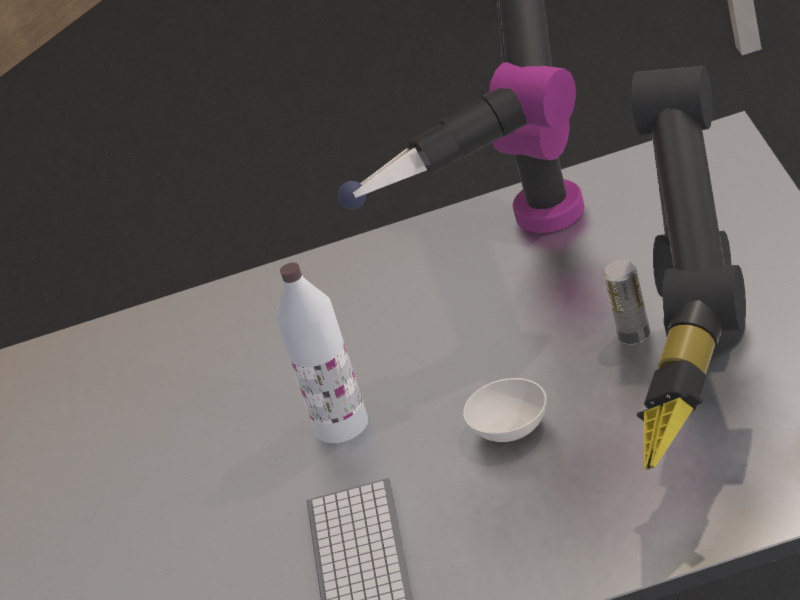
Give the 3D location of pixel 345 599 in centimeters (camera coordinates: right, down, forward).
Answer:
(-7.8, 42.7, 323.7)

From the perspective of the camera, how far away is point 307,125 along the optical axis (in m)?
6.046

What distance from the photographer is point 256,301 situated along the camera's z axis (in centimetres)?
392.3

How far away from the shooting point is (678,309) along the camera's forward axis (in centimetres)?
324.1

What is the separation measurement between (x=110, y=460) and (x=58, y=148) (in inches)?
107.82

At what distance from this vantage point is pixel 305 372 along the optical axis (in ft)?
11.412

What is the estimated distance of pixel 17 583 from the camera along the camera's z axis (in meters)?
3.468

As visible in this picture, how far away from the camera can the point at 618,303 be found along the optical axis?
11.566 feet

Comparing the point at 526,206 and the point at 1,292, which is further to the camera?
the point at 1,292

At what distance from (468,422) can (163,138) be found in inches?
114.07

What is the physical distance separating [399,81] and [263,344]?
240.5cm

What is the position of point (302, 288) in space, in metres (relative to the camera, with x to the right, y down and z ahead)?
(-0.147, -0.017, 3.417)

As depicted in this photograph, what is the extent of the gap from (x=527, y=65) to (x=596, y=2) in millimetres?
2793

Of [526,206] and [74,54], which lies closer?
[526,206]

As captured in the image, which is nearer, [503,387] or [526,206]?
[503,387]

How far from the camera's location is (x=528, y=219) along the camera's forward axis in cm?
386.9

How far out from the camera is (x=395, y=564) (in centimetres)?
327.1

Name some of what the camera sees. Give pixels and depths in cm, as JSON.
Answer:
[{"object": "ball", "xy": [349, 195], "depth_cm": 342.5}, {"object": "bowl", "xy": [506, 409], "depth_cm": 351.1}]
